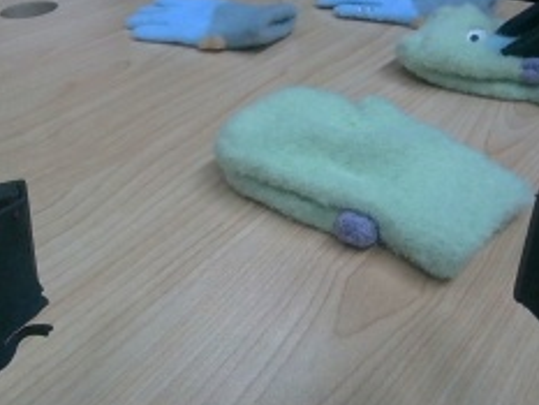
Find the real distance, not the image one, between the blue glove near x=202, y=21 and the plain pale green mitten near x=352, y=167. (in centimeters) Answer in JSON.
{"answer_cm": 21.4}
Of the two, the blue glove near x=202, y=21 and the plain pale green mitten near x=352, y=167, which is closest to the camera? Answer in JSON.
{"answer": "plain pale green mitten"}
